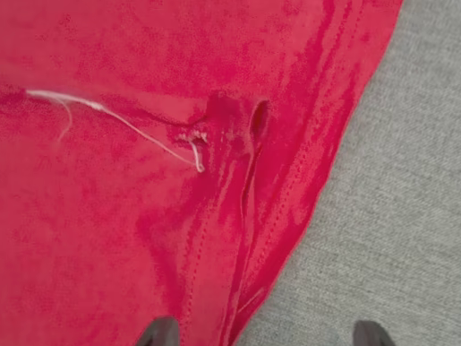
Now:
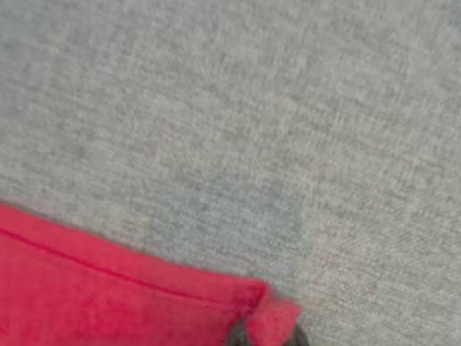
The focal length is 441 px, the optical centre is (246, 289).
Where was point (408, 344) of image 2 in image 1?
[415, 70]
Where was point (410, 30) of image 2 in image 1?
out of view
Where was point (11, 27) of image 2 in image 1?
out of view
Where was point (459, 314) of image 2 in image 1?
[446, 51]
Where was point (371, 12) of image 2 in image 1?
out of view
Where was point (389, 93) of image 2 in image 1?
out of view
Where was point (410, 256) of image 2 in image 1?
[412, 18]
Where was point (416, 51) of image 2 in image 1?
out of view
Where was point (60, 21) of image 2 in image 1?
out of view
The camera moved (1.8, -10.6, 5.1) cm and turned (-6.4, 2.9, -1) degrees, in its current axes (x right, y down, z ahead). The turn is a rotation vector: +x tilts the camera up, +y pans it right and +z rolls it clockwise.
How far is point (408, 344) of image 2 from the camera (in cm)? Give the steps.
In image 1: (415, 70)
Lens distortion: small
Without the rotation = (415, 70) rotated by (6.4, -2.9, 1) degrees = (404, 13)
Disparity in y = 13 - 344 = -331 px
Pixels from centre = 13 - 289 = -276 px
Depth = (focal length * move down - pixels from centre * move ahead) / disparity = (441 * (-10.6) - (-276) * 5.1) / (-331) = (-4674.6 - (-1407.6)) / (-331) = -3267 / (-331) = 9.9 cm
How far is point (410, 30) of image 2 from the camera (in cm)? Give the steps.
In image 1: out of view, so can't triangulate
Depth by eye: about 9.4 cm
